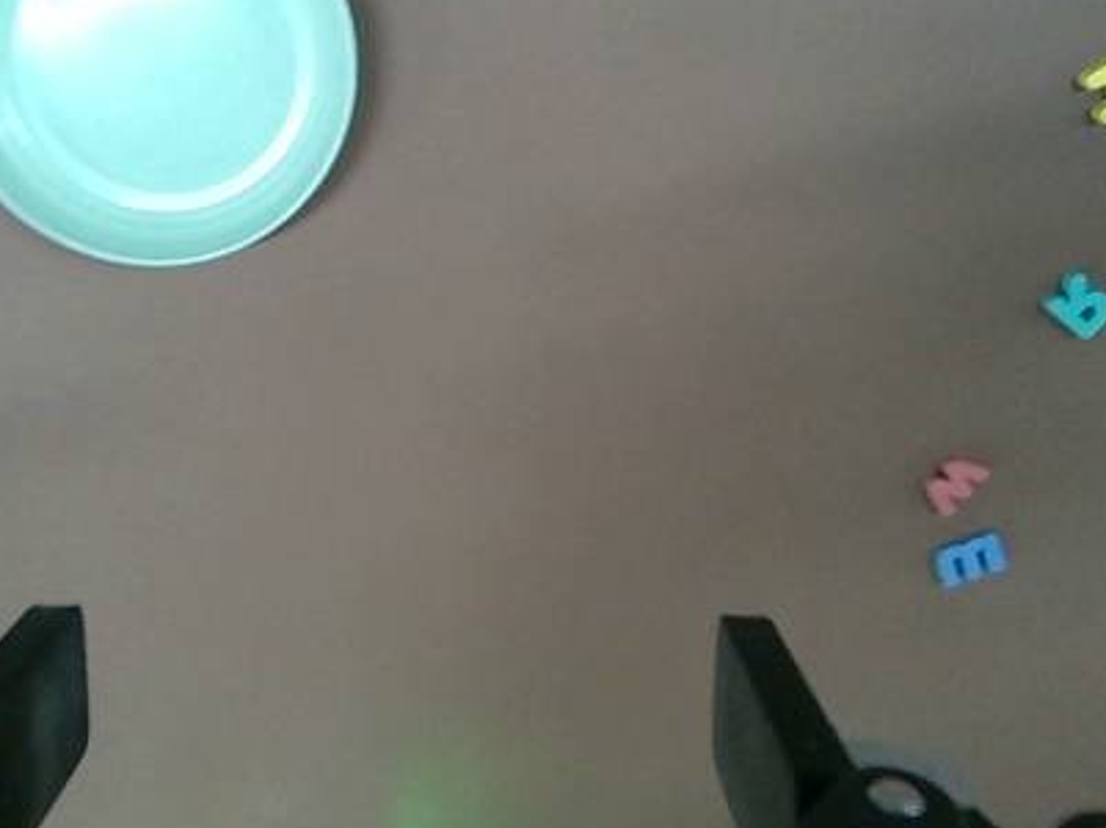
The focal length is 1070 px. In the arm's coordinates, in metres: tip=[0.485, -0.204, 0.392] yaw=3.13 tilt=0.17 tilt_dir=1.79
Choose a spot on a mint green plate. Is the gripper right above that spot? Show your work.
Mint green plate: at (142, 23)
Where the gripper would land: (420, 188)
Gap right in the picture ~ -0.133 m
Gap up in the picture ~ 0.086 m
Picture right, in the arm's axes = (cos(yaw), sin(yaw)) = (cos(3.13), sin(3.13)) = (-1.000, 0.012)
Picture up, in the arm's axes = (-sin(yaw), cos(yaw)) = (-0.012, -1.000)
Move = gap right * picture right + gap up * picture up = -0.133 * (-1.000, 0.012) + 0.086 * (-0.012, -1.000) = (0.132, -0.088) m
Target = tip + move = (0.485, -0.204) + (0.132, -0.088) = (0.617, -0.292) m
Length of the move = sqrt(0.132**2 + (-0.088)**2) = 0.159 m
Lined up (within 0.02 m)? 0.159 >= 0.02, so no
